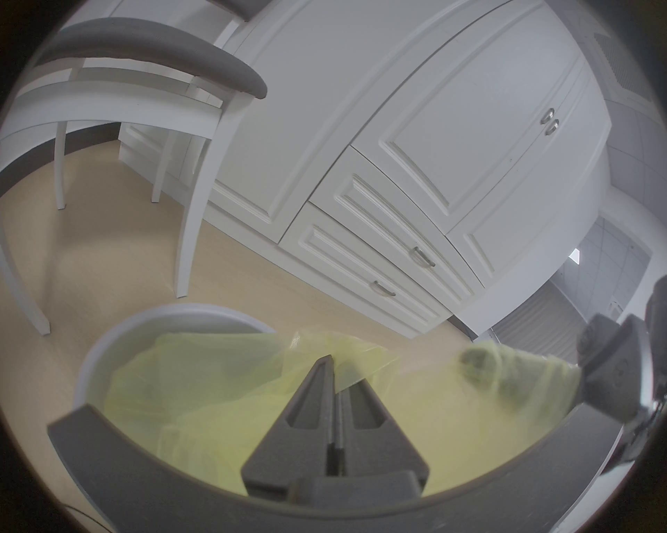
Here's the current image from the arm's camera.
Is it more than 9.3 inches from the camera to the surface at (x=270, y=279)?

Yes

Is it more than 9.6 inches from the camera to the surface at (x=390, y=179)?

Yes

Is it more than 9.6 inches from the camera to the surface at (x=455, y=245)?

Yes

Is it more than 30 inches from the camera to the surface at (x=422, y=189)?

No

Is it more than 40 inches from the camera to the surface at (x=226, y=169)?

No

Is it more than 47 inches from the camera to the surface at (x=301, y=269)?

No

